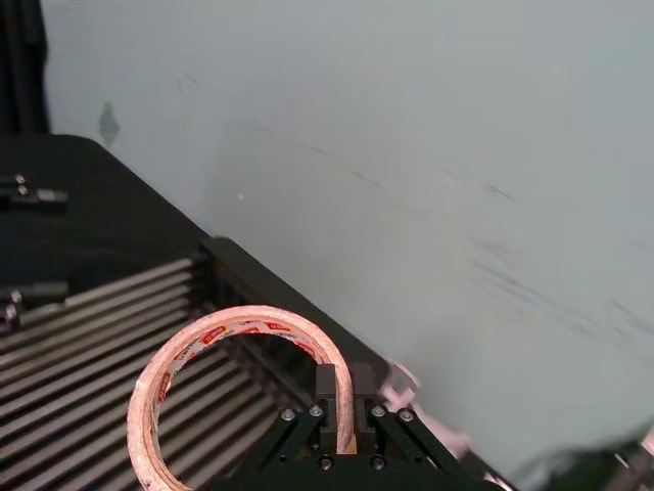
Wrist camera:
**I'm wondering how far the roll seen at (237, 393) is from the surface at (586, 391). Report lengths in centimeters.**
About 27.6 centimeters.

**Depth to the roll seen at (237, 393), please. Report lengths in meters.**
About 0.343 meters.

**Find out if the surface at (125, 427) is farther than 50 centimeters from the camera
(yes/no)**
No.

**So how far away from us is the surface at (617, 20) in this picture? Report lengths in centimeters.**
About 24.1 centimeters.

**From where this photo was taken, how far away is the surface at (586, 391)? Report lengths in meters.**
About 0.300 meters.

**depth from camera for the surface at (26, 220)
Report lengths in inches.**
About 19.3 inches.

